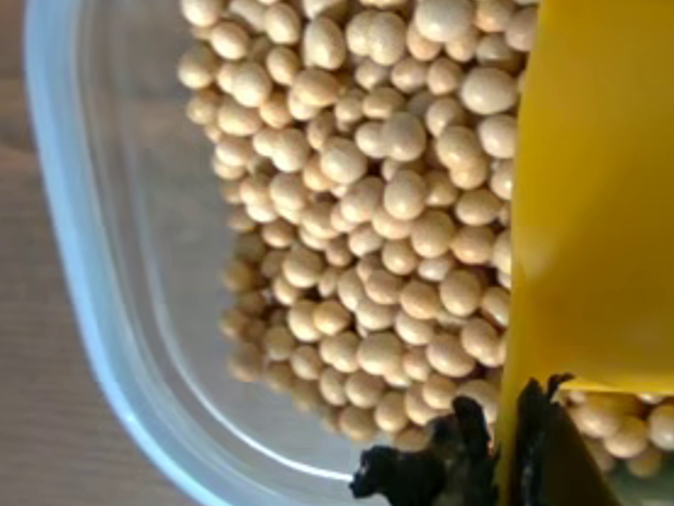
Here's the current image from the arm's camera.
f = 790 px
<question>Tell me which of the spot at pixel (x=215, y=388) and the spot at pixel (x=670, y=490) sits nearer to the lens.</question>
<answer>spot at pixel (x=670, y=490)</answer>
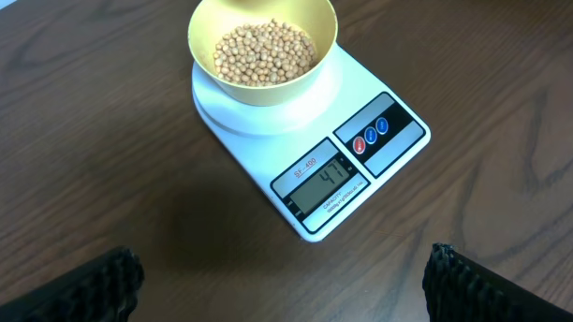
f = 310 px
<question>Tell me which of the spot at pixel (x=197, y=30) and the spot at pixel (x=13, y=155) sits nearer to the lens.</question>
<answer>spot at pixel (x=197, y=30)</answer>
